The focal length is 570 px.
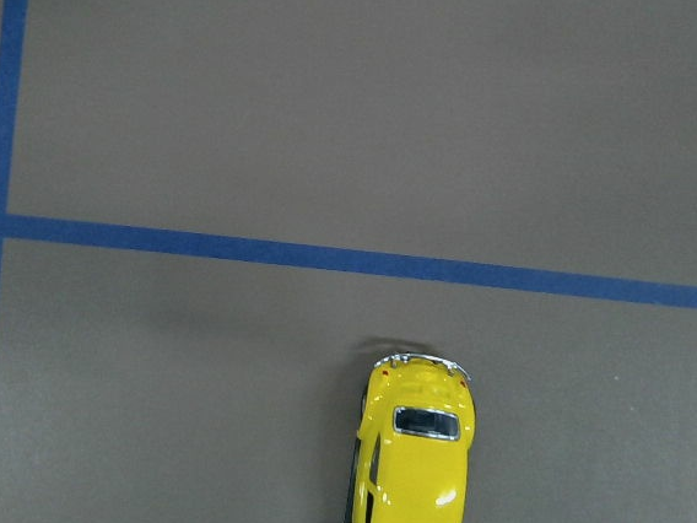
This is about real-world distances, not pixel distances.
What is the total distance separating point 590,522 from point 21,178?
0.294 m

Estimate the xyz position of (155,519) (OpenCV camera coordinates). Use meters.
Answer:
(-0.084, 0.113, 0.245)

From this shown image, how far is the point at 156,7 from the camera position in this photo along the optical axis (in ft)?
0.819

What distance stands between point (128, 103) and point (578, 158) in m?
0.201

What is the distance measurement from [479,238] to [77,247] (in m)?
0.176

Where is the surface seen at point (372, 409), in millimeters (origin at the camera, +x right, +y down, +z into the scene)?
(10, 60, 229)

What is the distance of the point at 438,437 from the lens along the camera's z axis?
217 millimetres

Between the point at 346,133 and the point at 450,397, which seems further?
the point at 346,133

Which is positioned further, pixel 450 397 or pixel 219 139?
pixel 219 139

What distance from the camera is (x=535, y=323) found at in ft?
0.833

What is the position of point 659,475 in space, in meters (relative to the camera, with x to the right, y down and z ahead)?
(0.141, 0.097, 0.255)

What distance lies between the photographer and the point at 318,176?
251 mm

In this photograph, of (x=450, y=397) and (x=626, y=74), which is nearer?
(x=450, y=397)

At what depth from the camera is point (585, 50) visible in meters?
0.258

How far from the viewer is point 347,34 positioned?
9.97 inches

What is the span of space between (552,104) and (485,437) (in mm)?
153

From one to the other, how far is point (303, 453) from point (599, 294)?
0.493ft

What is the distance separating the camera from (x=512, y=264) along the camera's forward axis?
254 millimetres

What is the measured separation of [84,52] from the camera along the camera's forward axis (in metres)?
0.248

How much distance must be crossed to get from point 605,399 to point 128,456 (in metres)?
0.213

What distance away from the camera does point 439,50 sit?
0.837 ft
